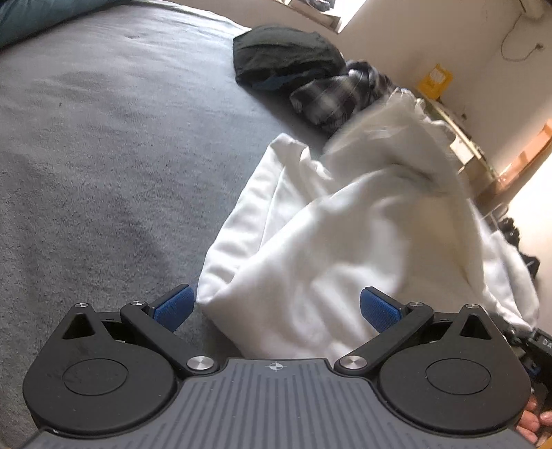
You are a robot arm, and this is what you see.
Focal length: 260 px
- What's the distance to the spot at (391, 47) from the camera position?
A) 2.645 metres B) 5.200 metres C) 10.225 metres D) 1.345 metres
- D)
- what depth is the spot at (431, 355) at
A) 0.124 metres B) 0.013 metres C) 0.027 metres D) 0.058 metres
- D)
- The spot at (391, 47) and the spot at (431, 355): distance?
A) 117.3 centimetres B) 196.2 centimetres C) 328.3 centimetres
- B)
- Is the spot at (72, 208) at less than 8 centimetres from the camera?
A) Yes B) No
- B)
